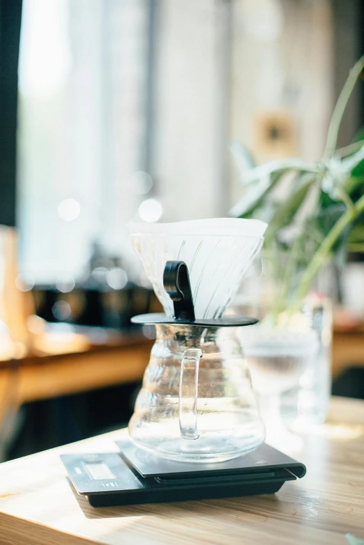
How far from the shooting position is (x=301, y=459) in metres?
0.73

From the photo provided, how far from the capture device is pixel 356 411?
3.30 ft

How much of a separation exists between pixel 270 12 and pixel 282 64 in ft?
3.11

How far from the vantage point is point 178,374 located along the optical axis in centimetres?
61

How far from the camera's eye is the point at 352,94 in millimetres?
4062

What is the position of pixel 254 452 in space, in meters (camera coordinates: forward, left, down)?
(0.64, -0.08, 0.19)

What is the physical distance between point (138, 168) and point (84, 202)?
0.47 m

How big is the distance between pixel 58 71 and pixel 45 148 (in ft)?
1.23

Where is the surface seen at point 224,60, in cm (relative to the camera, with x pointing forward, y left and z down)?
(369, -26, -129)

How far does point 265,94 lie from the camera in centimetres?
389

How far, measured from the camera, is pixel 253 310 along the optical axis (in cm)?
96

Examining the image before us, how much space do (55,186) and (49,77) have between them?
496 mm

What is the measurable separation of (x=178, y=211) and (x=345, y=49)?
5.83 feet

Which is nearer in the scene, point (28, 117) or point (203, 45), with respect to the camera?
point (28, 117)

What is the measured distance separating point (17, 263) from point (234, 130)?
2.30m

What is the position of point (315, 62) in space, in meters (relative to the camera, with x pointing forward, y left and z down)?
(4.09, -0.90, -1.42)

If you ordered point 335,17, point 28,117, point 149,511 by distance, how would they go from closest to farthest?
point 149,511, point 28,117, point 335,17

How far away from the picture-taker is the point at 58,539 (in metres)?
0.50

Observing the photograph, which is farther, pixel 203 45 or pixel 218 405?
pixel 203 45

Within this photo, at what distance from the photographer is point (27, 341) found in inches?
68.1

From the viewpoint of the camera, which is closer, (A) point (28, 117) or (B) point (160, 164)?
(A) point (28, 117)

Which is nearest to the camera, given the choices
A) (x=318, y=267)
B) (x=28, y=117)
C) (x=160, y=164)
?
(x=318, y=267)

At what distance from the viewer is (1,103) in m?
2.10
